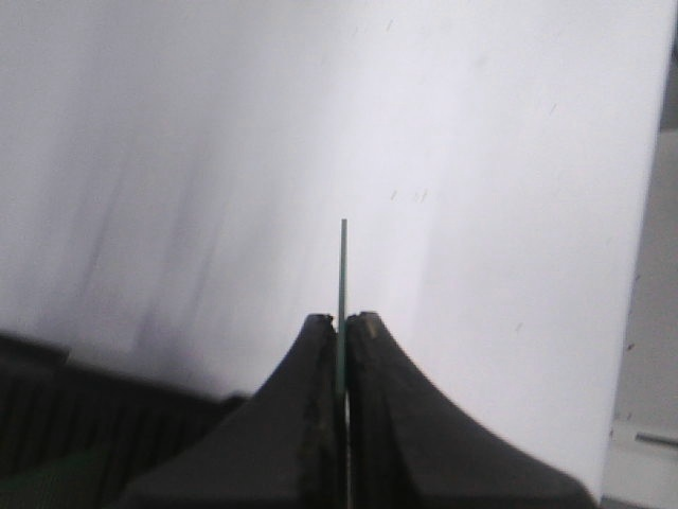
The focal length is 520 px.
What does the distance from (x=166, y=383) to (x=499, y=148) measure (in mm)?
219

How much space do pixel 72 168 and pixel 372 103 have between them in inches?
6.55

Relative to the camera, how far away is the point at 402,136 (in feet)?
0.96

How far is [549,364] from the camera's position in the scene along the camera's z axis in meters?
0.28

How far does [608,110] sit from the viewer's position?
0.30 metres

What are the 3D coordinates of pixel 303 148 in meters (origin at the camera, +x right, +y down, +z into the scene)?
(-0.020, -0.046, 0.289)

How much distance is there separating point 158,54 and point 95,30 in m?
0.04

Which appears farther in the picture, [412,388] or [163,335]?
[163,335]

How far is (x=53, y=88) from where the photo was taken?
0.28 meters

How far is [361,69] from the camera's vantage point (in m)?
0.30

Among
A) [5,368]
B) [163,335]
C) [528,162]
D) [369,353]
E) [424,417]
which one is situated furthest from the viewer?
[528,162]

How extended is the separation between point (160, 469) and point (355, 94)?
0.844 ft

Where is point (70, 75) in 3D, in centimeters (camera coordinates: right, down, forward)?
(-14.7, -8.5, 28.6)

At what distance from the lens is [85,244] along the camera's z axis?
0.901 feet

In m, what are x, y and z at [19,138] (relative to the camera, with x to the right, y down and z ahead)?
(-0.171, -0.049, 0.280)

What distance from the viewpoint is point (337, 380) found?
10.3 cm

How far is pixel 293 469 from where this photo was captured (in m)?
0.06

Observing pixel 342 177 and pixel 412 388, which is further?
pixel 342 177

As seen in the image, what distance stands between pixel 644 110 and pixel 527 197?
0.09 m

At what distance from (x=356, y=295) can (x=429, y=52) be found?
14.5 cm

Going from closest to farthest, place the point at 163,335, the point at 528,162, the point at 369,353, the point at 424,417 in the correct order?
the point at 424,417, the point at 369,353, the point at 163,335, the point at 528,162

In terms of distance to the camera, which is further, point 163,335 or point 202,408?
point 163,335

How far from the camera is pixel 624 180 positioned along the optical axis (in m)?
0.30
